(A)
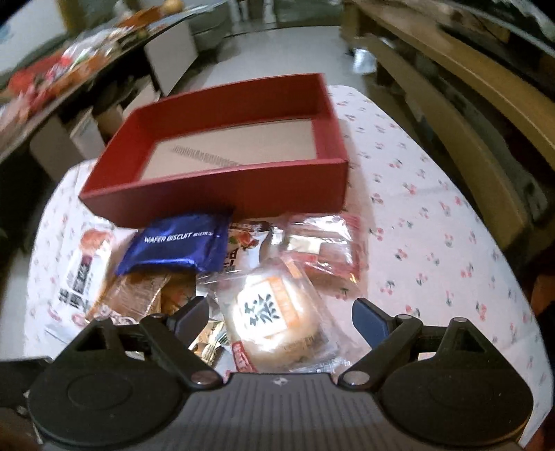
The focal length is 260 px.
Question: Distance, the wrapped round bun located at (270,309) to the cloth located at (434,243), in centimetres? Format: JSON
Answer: {"value_cm": 17.2}

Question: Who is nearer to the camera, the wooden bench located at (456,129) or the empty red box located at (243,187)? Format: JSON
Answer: {"value": "empty red box"}

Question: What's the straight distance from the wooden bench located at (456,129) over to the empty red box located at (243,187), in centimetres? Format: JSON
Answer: {"value_cm": 28.9}

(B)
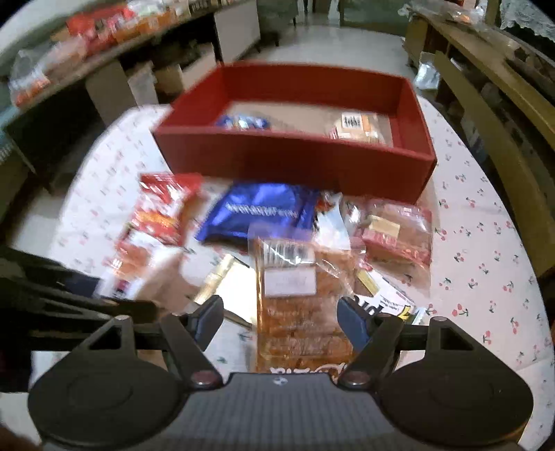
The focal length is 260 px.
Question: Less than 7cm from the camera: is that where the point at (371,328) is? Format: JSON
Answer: {"value": false}

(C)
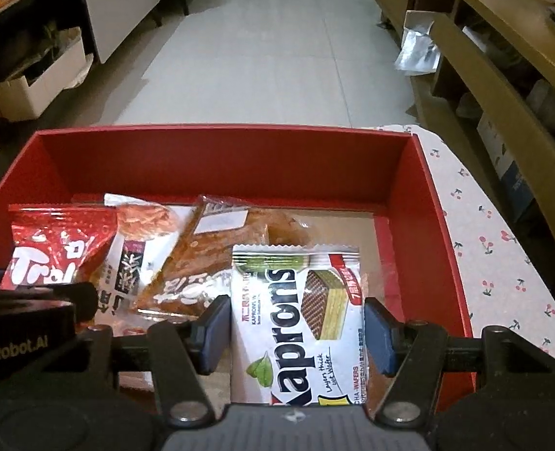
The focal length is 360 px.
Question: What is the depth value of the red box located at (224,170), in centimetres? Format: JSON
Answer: {"value_cm": 25.0}

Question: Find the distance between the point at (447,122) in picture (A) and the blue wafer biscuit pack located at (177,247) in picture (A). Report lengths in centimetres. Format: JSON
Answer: {"value_cm": 37.1}

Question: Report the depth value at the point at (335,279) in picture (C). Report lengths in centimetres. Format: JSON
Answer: {"value_cm": 14.0}

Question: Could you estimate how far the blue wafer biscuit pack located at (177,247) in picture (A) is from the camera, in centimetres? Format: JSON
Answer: {"value_cm": 20.2}

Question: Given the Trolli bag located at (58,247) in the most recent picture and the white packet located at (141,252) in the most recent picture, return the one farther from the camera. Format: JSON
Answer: {"value": "white packet"}

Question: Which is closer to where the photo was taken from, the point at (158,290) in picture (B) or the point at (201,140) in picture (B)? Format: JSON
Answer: {"value": "point at (158,290) in picture (B)"}

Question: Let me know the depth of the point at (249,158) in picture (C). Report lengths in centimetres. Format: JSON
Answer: {"value_cm": 24.2}

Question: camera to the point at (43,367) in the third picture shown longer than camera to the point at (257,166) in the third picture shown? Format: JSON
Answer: {"value": false}

